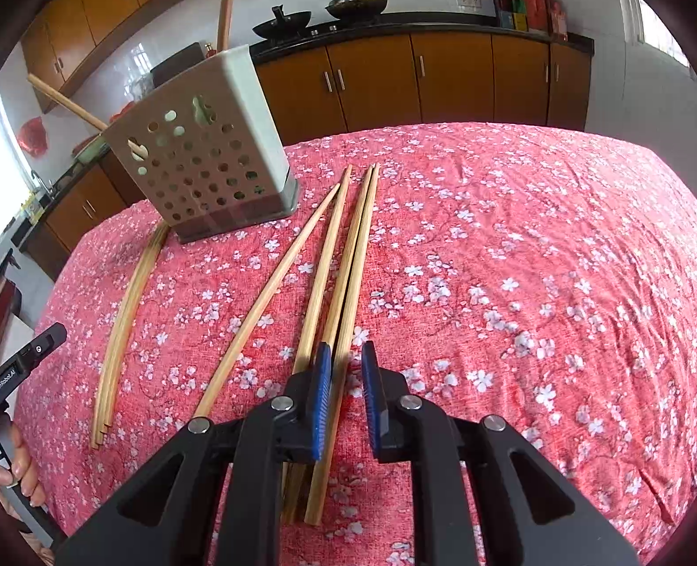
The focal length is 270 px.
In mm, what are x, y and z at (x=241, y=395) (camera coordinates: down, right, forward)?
(61, -58, 131)

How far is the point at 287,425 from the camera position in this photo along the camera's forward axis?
70mm

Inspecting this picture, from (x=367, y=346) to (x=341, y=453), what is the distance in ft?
0.169

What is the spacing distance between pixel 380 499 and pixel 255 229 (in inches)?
8.22

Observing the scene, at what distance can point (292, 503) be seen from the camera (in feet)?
0.302

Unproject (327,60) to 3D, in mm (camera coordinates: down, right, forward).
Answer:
(-963, -90, 894)

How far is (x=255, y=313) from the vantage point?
0.157 m

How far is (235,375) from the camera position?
139mm

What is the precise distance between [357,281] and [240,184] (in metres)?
0.121

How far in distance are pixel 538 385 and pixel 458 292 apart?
0.068 metres

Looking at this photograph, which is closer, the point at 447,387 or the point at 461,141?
the point at 447,387

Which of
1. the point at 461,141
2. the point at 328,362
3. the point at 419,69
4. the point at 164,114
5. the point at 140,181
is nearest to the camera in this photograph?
the point at 328,362

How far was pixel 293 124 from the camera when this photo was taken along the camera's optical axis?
1137 millimetres

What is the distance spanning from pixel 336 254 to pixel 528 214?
14.7 centimetres

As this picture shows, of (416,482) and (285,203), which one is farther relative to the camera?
(285,203)

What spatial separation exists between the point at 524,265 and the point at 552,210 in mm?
75

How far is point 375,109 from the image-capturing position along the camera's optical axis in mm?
1103

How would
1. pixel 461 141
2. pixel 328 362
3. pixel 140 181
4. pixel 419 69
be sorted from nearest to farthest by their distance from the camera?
pixel 328 362 < pixel 140 181 < pixel 461 141 < pixel 419 69

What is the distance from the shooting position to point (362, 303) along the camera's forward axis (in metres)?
0.152

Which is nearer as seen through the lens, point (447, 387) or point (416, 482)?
point (416, 482)

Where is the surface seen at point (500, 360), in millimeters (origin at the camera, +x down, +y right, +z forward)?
(38, 74, 115)

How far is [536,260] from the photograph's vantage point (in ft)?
0.467

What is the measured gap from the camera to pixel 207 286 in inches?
7.35
